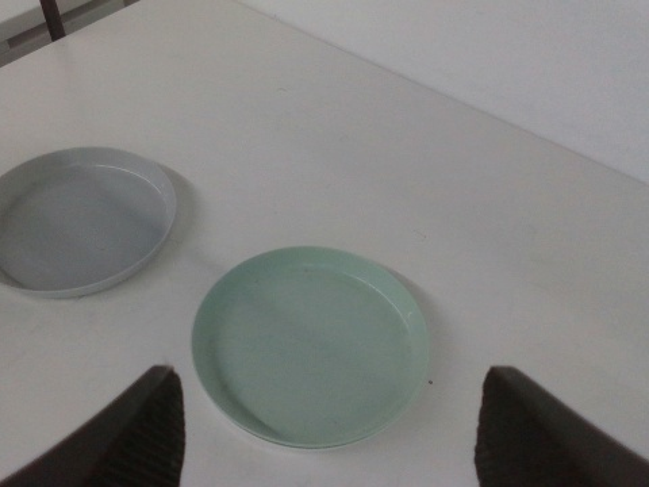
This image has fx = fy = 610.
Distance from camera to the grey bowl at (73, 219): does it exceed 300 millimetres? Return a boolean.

True

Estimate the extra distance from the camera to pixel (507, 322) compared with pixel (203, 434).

Relative to the camera, pixel (507, 322) is deeper than pixel (203, 434) by 80 millimetres.

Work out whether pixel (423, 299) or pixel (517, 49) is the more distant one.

Checking pixel (423, 299) against pixel (517, 49), the farther from the camera turns out to be pixel (517, 49).

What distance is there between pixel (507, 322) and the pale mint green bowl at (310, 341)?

Going straight from pixel (507, 322) to the pale mint green bowl at (310, 341) covers 165 millimetres.

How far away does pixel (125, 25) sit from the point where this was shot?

In this image, the depth of pixel (125, 25) is roughly 809 millimetres.

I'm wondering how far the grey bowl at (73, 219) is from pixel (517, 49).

distance from pixel (517, 49) to the grey bowl at (73, 219) is roughly 478 millimetres

